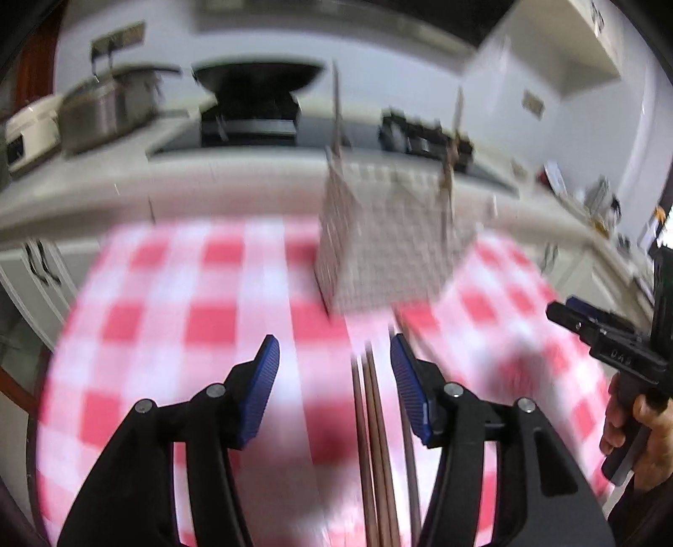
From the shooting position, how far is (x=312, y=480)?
15.4 cm

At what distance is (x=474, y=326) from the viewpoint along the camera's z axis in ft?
0.978

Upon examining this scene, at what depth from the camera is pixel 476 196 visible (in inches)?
15.61

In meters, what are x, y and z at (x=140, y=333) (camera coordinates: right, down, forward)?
(-0.205, 0.059, 0.212)

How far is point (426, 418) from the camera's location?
6.9 cm

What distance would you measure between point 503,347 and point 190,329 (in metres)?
0.371

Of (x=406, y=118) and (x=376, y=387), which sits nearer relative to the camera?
(x=376, y=387)

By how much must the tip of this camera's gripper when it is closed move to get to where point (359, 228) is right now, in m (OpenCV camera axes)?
(0.018, -0.072, 0.063)

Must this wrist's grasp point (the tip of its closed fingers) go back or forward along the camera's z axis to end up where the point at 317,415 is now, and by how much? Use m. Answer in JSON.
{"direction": "forward", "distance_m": 0.065}

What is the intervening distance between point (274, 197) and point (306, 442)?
0.317 m

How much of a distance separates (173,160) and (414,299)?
0.393 metres

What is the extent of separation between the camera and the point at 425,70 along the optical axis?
0.687 metres

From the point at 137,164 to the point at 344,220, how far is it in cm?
36.1

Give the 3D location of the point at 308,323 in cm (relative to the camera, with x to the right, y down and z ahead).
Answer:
(-2.7, 4.8, 26.6)

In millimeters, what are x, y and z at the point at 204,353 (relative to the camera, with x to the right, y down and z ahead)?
(-124, 72, 217)

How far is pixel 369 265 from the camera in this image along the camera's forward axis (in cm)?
22.7

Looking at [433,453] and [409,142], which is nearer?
[433,453]

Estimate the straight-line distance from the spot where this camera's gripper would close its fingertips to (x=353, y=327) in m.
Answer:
0.143

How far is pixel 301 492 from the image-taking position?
0.144 metres

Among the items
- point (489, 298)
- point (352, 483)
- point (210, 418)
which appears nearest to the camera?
point (210, 418)

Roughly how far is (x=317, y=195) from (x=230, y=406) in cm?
33.0

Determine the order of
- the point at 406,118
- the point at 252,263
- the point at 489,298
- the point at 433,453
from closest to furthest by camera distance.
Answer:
the point at 433,453, the point at 252,263, the point at 489,298, the point at 406,118

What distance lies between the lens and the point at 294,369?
22.5 centimetres

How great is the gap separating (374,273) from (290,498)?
0.679 ft

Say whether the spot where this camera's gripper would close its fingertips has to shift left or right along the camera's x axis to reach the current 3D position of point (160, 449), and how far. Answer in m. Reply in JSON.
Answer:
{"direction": "left", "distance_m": 0.051}

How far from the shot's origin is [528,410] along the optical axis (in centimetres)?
5.8

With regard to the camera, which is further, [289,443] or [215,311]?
[215,311]
